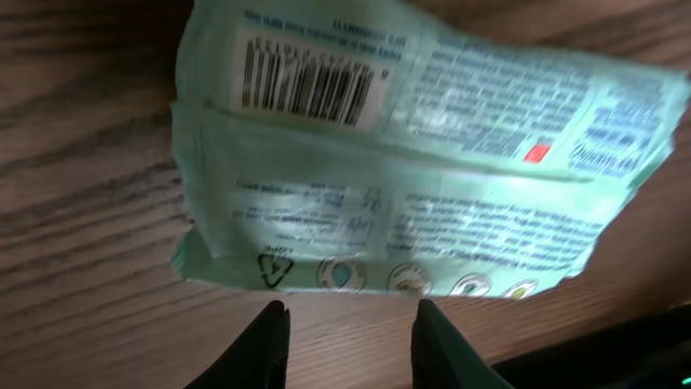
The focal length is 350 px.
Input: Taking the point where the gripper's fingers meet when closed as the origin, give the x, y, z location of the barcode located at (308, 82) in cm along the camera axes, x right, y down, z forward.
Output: (-0.6, -5.4, -3.1)
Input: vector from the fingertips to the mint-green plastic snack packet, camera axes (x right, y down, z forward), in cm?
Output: (1.6, -4.1, -1.9)
